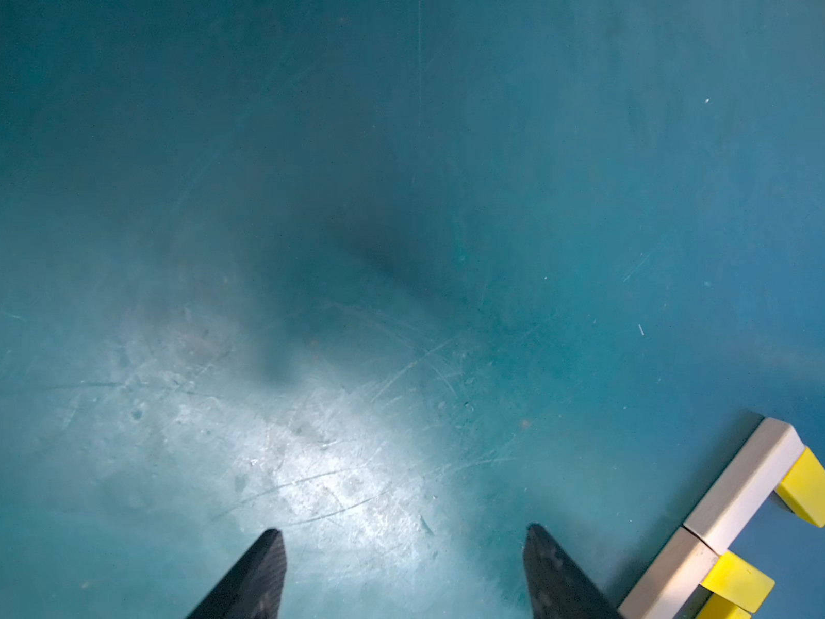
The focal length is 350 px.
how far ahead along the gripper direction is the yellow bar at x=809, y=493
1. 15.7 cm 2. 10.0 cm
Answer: 2. 10.0 cm
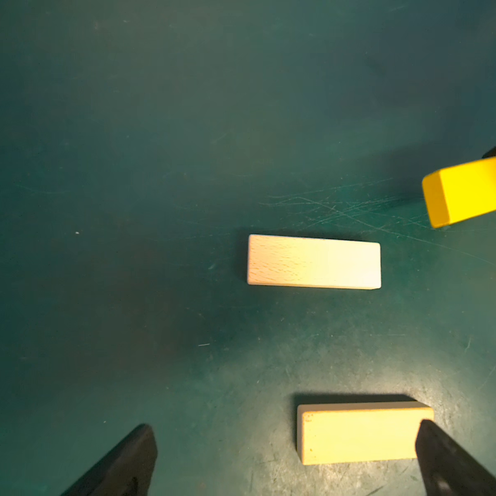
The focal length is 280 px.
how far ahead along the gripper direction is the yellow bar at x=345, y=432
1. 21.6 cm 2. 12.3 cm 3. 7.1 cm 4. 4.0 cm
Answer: 4. 4.0 cm
